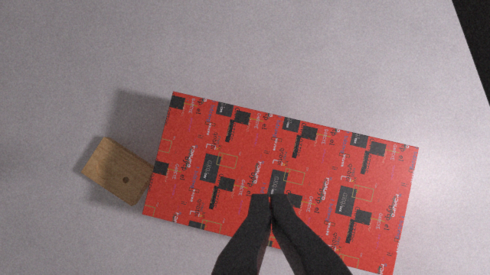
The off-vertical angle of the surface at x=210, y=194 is 90°.
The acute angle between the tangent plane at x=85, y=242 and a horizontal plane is 0°.
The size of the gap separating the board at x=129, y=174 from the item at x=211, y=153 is 0.6 inches.
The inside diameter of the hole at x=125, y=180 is 0.3 inches.
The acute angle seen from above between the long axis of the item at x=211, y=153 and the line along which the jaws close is 13°.
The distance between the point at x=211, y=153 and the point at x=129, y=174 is 4.3 inches.
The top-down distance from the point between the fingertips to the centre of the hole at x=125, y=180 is 5.7 inches.
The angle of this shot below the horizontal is 86°.
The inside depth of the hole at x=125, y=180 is 0.2 inches.
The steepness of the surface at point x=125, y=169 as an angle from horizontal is 0°.
